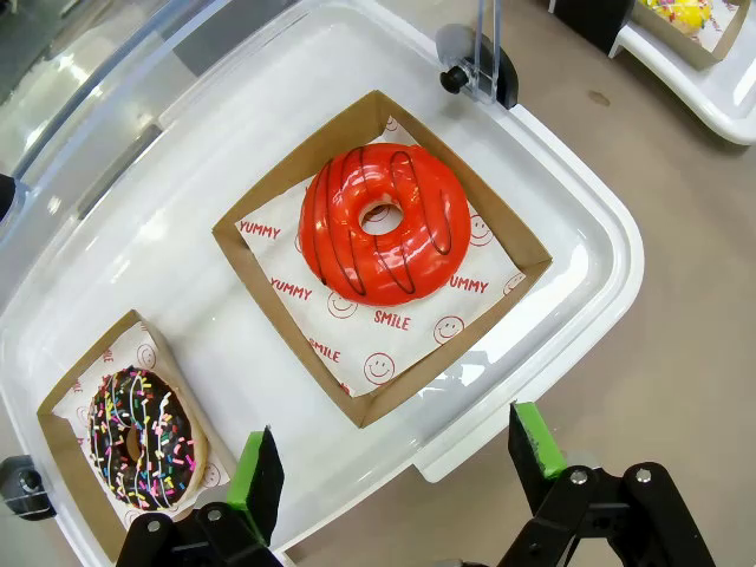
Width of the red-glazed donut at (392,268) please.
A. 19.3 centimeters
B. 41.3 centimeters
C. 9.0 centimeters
C. 9.0 centimeters
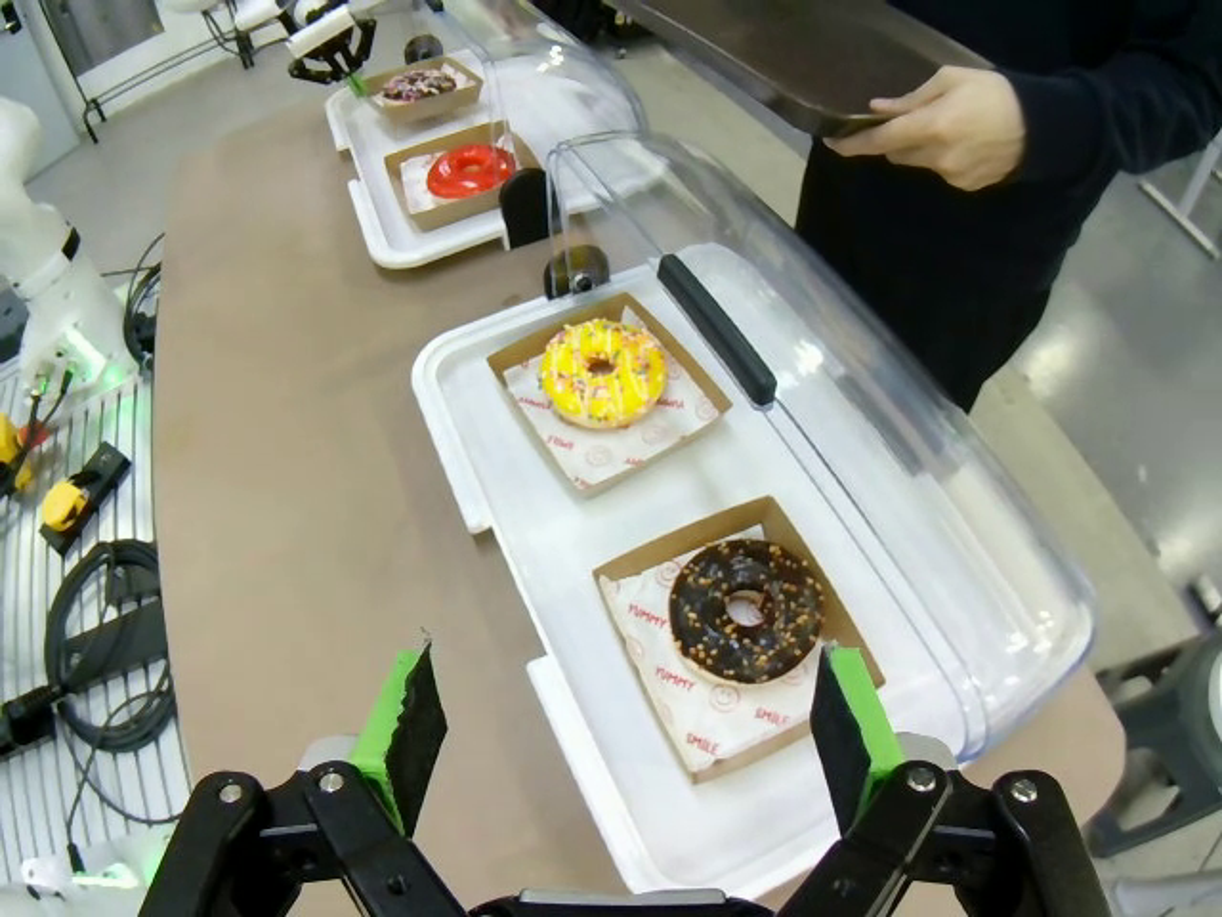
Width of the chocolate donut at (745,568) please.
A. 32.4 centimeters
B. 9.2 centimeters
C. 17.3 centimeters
B. 9.2 centimeters
